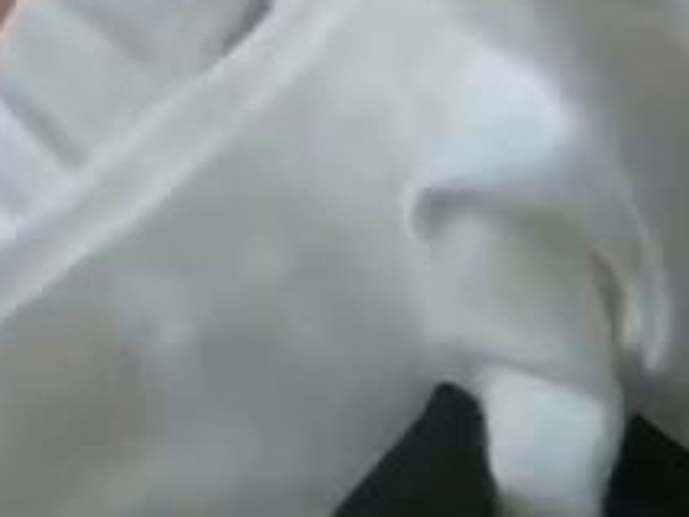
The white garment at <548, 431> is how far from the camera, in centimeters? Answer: 9.2cm.
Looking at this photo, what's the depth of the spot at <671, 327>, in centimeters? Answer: 9.8cm.
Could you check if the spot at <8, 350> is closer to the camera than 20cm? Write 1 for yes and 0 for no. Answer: 1
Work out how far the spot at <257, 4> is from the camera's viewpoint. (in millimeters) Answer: 110mm.
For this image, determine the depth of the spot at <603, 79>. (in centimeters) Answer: 9.9cm.
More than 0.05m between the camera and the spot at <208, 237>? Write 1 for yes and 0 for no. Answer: 1
